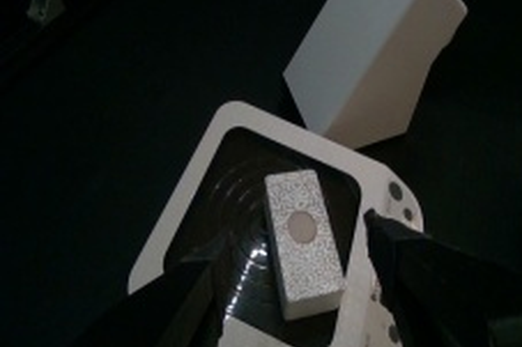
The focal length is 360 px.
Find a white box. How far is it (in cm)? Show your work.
Location: (380, 28)
Opposite edges: (325, 6), (428, 67)
Span in the image = √((428 - 325)² + (67 - 6)²) = 120 px
Real span ≈ 10.5 cm
Depth = focal length · real span / span in the image = 360 · 10.5 / 120 = 31.5 cm
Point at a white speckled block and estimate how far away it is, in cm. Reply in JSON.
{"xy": [306, 244], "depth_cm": 21.9}
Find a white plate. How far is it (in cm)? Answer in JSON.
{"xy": [212, 180], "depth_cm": 25.3}
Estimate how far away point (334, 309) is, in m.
0.220
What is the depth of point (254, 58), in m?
0.420
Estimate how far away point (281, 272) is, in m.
0.210
